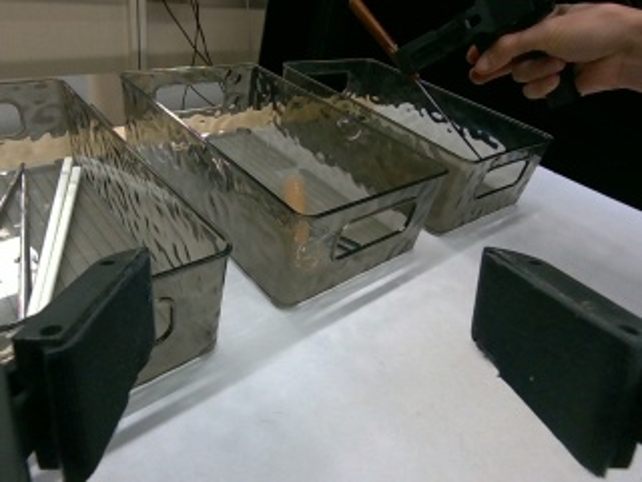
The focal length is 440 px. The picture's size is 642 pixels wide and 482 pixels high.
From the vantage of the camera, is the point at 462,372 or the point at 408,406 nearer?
the point at 408,406

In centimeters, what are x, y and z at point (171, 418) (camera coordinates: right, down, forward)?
(-7.6, 9.0, 21.4)

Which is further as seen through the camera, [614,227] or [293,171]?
[614,227]

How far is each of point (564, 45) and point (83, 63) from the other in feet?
3.61

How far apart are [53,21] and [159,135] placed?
0.89 m

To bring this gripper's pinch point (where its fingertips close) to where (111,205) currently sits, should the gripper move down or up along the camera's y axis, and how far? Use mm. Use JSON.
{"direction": "up", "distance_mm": 36}

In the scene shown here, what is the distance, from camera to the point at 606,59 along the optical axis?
0.35 metres

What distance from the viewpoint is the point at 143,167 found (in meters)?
0.26

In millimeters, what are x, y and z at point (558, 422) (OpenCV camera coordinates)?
(42, 32, 80)

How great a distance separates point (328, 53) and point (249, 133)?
725mm

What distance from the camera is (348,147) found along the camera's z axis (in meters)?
0.41

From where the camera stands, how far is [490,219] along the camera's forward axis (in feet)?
1.49

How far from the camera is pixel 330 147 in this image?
0.42m

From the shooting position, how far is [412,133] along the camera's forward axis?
0.39 meters

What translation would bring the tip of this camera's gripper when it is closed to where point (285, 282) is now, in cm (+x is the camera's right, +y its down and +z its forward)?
(-2.2, 1.9, 16.6)

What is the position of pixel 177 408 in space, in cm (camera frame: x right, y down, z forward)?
(-7.4, 8.7, 21.9)

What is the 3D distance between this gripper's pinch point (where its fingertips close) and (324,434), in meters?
0.15

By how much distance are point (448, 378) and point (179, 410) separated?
161 millimetres

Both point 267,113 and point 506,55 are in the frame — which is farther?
point 267,113

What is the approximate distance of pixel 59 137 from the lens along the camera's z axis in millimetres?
362

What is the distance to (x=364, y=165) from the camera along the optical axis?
400 mm

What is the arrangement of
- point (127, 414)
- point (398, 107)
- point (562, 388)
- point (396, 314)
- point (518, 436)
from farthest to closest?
point (398, 107), point (396, 314), point (518, 436), point (127, 414), point (562, 388)

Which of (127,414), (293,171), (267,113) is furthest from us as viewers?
(267,113)

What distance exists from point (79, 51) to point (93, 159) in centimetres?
91.0

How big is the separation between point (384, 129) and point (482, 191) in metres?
0.11

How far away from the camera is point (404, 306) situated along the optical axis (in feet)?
1.05

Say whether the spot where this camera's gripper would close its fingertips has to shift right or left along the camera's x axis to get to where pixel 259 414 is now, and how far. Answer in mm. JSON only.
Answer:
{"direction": "left", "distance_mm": 31}
